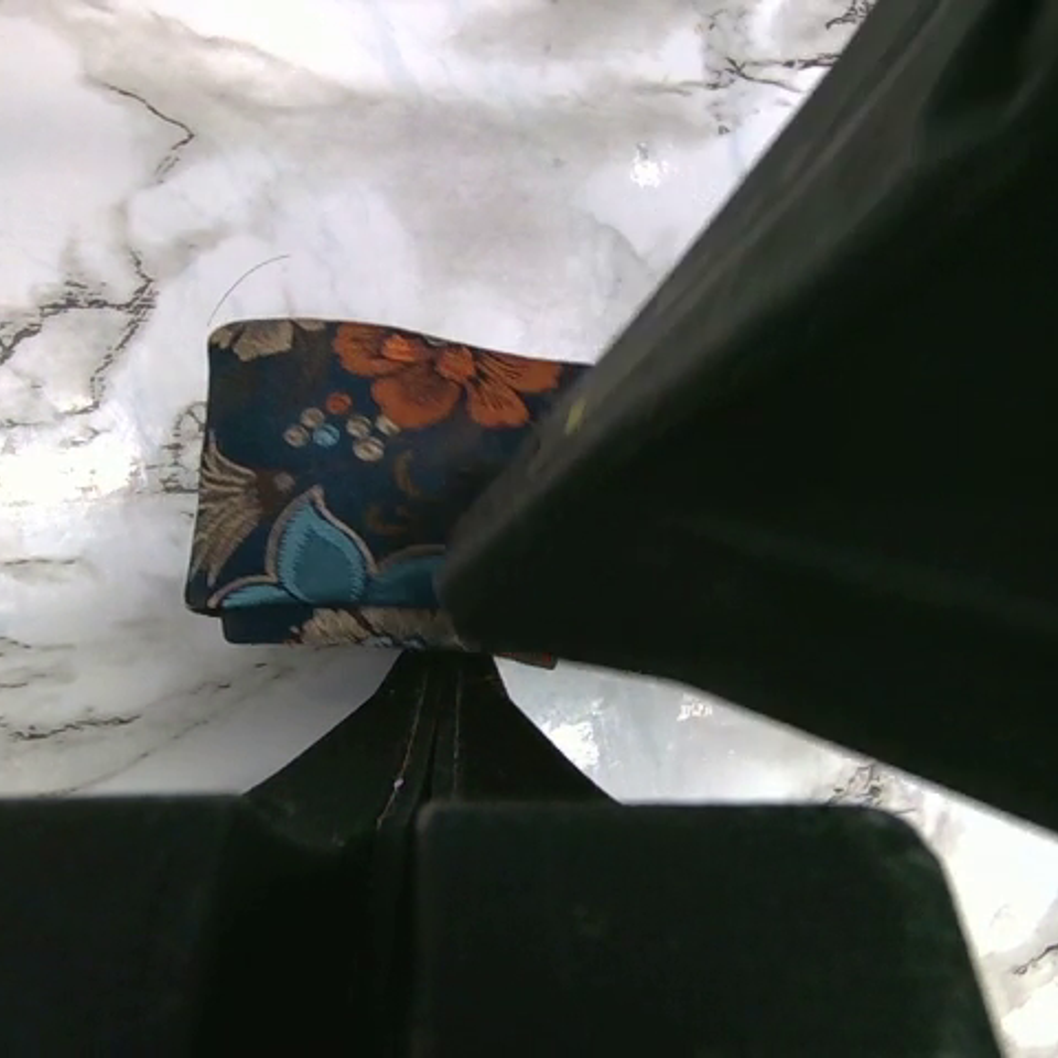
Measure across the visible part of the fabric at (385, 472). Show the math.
Physical size ≈ 4.1 cm
Opposite edges: (370, 644), (399, 332)
Size in the image = √((399 - 370)² + (644 - 332)²) = 313 px
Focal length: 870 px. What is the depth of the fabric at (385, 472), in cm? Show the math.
Distance = focal length × physical size / size in the image = 870 × 4.1 / 313 = 11.4 cm
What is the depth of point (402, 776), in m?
0.084
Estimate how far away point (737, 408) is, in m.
0.062
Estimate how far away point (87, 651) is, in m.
0.134
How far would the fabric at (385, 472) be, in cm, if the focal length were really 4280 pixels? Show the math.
Distance = focal length × physical size / size in the image = 4280 × 4.1 / 313 = 56.1 cm
